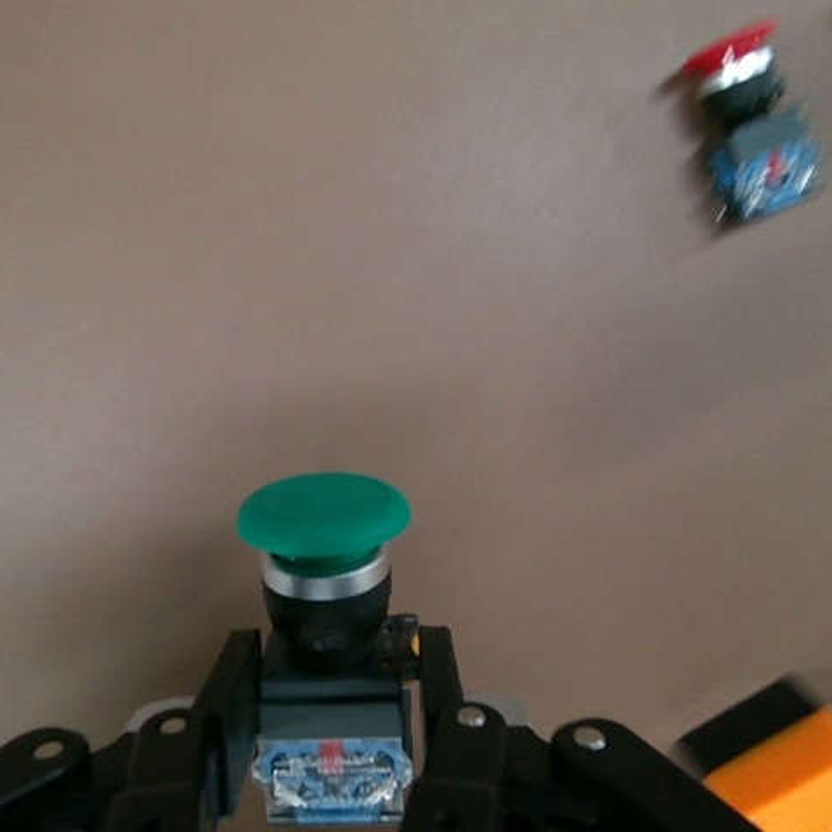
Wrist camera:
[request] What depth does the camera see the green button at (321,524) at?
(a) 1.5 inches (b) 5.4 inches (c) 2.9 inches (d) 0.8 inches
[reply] b
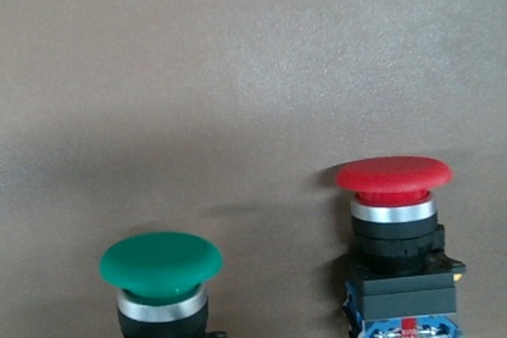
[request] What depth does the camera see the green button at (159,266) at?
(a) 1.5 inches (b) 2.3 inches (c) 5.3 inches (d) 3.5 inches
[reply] c
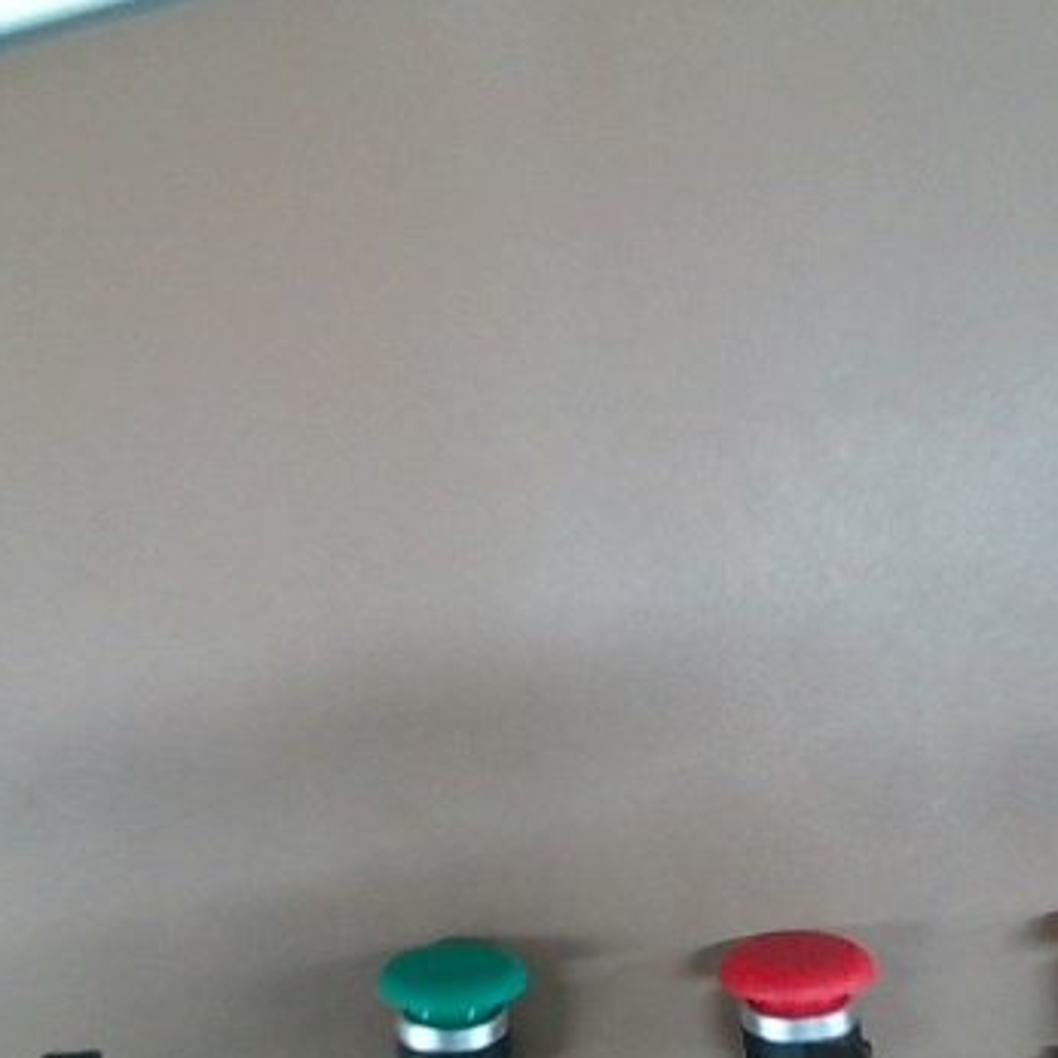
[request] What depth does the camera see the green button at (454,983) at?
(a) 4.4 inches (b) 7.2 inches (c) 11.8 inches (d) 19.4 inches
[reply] c
